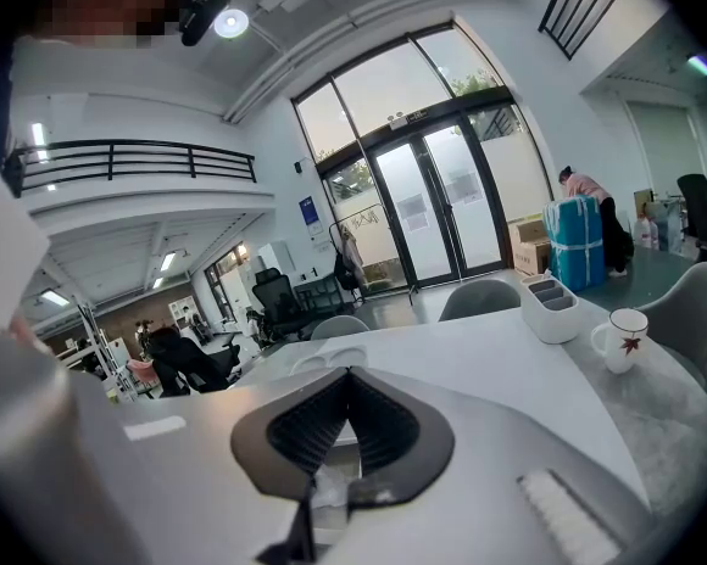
Prompt: Distance between the point at (185, 281) and the point at (374, 107) please
(Unit: m) Just the number.
Response: 6.15

Prompt: At what distance from the camera does the point at (243, 267) appear? (Unit: m) Just the number.
Response: 3.46

Prompt: depth from camera for the point at (185, 281)
(Unit: m) Just the number.
Response: 4.19

Prompt: Camera-to-point at (198, 301) range? (Unit: m) Just the number.
Response: 4.40

Prompt: What distance is the point at (229, 319) from the camera at? (Unit: m) Just the number.
Response: 4.58

Prompt: Tell me the distance from the camera to the point at (224, 186). (Unit: m) Just the number.
Response: 2.24

Prompt: Tell me the distance from the viewpoint to the point at (296, 246). (Unit: m) Just the number.
Response: 3.23

Prompt: How much distance separates the camera from the point at (374, 107)? (Unit: m) Just the number.
Response: 2.20

